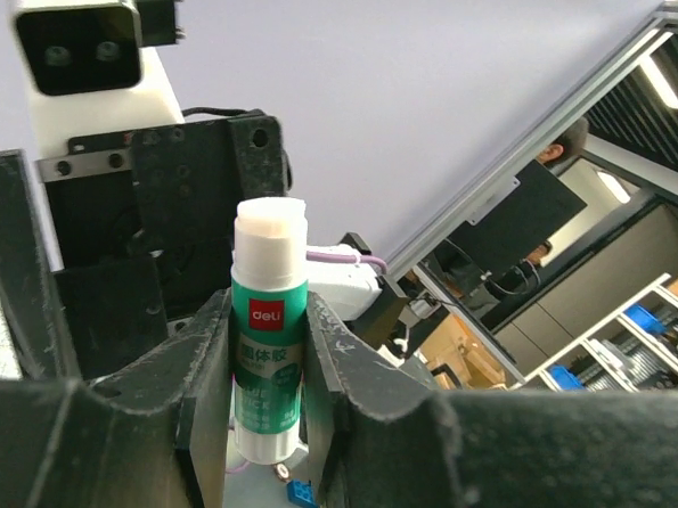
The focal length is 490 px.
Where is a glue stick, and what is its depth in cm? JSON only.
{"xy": [270, 288], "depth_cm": 11.8}
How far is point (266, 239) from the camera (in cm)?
11.4
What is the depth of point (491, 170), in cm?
78.0
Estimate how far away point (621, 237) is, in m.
4.198
